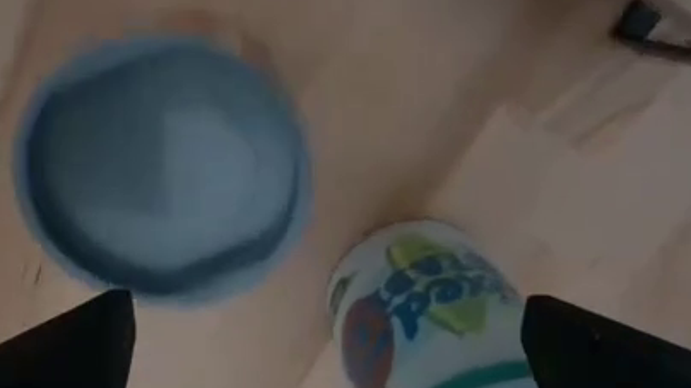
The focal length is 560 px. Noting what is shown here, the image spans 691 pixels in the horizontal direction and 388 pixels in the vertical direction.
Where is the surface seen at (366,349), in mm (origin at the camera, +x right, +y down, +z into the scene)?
(6, 43, 153)

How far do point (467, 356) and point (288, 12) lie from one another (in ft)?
0.349

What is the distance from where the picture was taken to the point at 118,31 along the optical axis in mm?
154

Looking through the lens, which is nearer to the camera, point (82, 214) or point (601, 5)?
point (82, 214)

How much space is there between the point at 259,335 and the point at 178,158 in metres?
0.105

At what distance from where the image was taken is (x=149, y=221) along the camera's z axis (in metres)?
0.122

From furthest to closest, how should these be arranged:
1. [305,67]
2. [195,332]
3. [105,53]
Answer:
[195,332] → [305,67] → [105,53]

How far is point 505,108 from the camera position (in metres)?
0.189

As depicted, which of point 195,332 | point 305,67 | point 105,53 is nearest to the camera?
point 105,53

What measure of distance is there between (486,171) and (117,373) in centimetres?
14.2

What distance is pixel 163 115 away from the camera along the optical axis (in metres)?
0.114

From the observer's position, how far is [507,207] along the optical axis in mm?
204

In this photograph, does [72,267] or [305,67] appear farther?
[305,67]

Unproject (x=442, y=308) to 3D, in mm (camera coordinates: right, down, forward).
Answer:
(25, 30, 147)

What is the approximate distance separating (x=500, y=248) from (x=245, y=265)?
11.6 cm

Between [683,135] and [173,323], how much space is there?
0.193 meters

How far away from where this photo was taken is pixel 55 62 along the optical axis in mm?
153

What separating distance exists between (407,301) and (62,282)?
11.7cm

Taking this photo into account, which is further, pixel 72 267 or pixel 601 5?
pixel 601 5

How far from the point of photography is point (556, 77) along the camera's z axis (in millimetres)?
188

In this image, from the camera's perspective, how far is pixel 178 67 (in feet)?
0.364

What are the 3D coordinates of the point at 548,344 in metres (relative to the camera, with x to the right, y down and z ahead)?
(0.036, 0.027, 0.102)

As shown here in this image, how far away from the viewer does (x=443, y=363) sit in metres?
0.134
